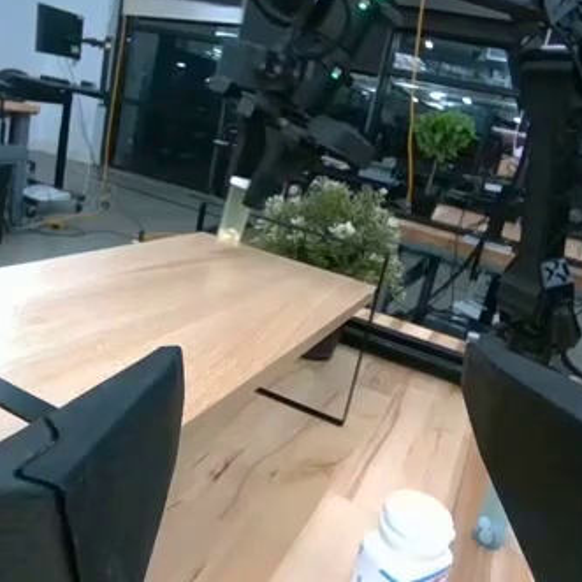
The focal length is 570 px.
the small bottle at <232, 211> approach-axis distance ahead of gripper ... 0.412m
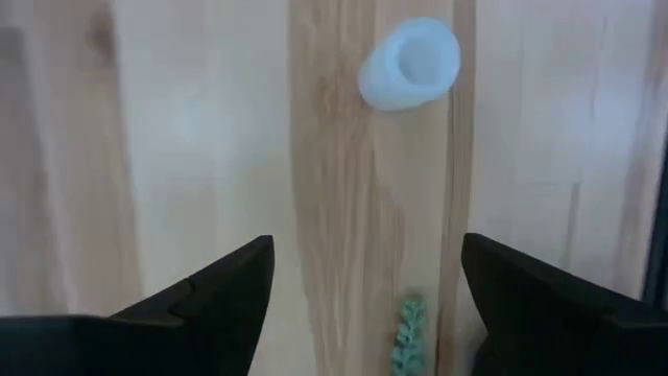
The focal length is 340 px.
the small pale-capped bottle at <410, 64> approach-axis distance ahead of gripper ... 0.040m
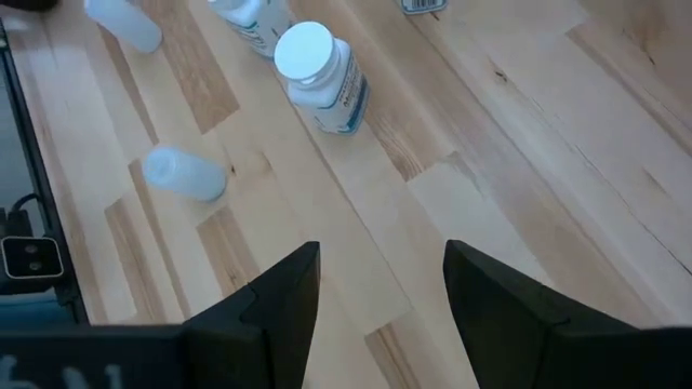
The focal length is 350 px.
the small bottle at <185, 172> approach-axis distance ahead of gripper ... 0.164m
